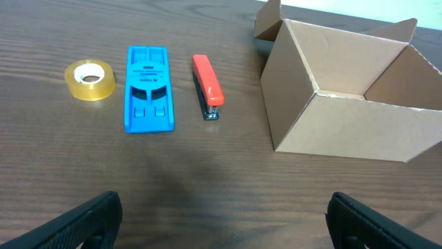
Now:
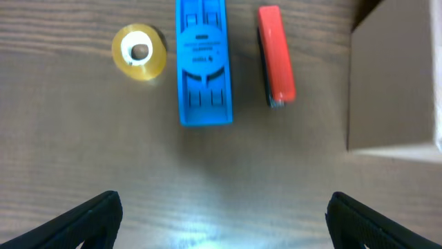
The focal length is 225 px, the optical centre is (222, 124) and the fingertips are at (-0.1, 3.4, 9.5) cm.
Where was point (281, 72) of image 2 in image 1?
[212, 86]
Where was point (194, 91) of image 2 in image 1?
[139, 108]
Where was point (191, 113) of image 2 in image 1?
[135, 122]
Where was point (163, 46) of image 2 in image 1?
[113, 77]
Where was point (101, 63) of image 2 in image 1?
[49, 87]
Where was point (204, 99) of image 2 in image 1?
[147, 112]
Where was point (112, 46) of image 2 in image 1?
[65, 72]
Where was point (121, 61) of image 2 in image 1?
[72, 80]
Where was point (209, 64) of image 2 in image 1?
[154, 83]
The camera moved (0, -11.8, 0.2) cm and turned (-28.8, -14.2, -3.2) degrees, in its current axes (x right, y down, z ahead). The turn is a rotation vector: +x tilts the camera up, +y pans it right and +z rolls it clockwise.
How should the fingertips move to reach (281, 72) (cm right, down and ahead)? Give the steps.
Same point in image 1: (212, 86)
Lens distortion: small
Without the rotation = (212, 86) rotated by (28.8, 14.2, 3.2) degrees = (281, -57)
Parallax in y = -57 − 72 = -129 px
Pixels from centre = -57 − 124 = -181 px
Depth = (focal length × move down − pixels from centre × move ahead) / parallax = (225 × (-11.8) − (-181) × 0.2) / (-129) = (-2655 − (-36.2)) / (-129) = -2618.8 / (-129) = 20.3 cm
Right of the camera = (x − centre x) × depth / focal length = (281 − 222) × 20.3 / 225 = 5.3 cm
Down from the camera = (y − centre y) × depth / focal length = (72 − 124) × 20.3 / 225 = -4.7 cm
Offset = (right, down, depth) − fingertips = (5.3, -4.7, 20.3) − (-0.1, 3.4, 9.5) = (5.4, -8.1, 10.8) cm
Would the fingertips close on that exact spot? no
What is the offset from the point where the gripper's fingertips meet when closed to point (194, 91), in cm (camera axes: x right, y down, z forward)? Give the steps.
Same point in image 1: (139, 108)
Lens distortion: small
Without the rotation = (139, 108) rotated by (28.8, 14.2, 3.2) degrees = (195, -20)
Parallax in y = -20 − 91 = -111 px
Pixels from centre = -20 − 124 = -144 px
Depth = (focal length × move down − pixels from centre × move ahead) / parallax = (225 × (-11.8) − (-144) × 0.2) / (-111) = (-2655 − (-28.8)) / (-111) = -2626.2 / (-111) = 23.7 cm
Right of the camera = (x − centre x) × depth / focal length = (194 − 222) × 23.7 / 225 = -2.9 cm
Down from the camera = (y − centre y) × depth / focal length = (91 − 124) × 23.7 / 225 = -3.5 cm
Offset = (right, down, depth) − fingertips = (-2.9, -3.5, 23.7) − (-0.1, 3.4, 9.5) = (-2.8, -6.9, 14.2) cm
Would the fingertips close on that exact spot? no
